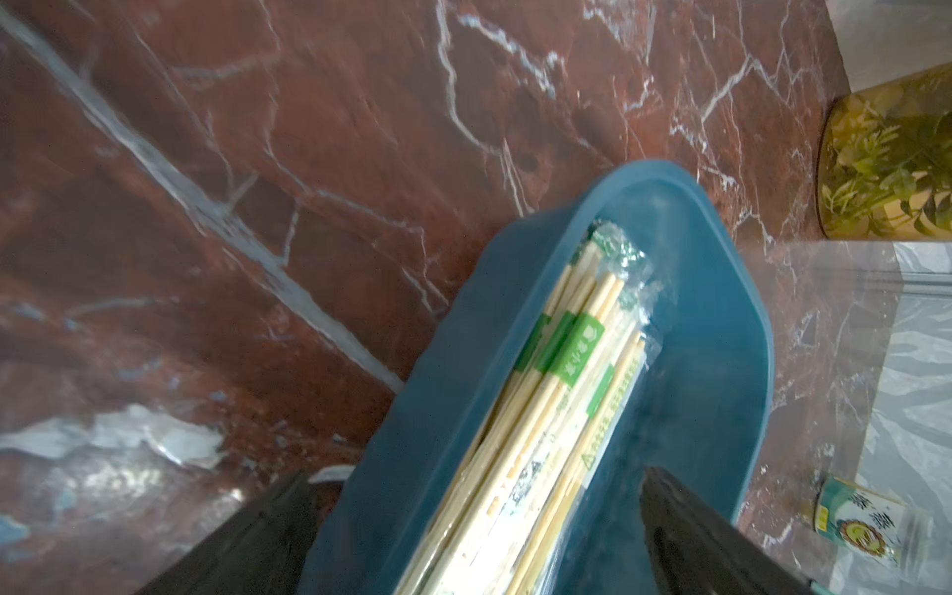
Gripper pointing at the chopsticks seen at column 562, row 384 with under 4.7 centimeters of offset from its axis? Write 1 for yes and 0 for no.
=> 1
How far should the end effector advance along its axis to be level with the chopsticks seen at column 562, row 384?
=> About 3.9 centimeters
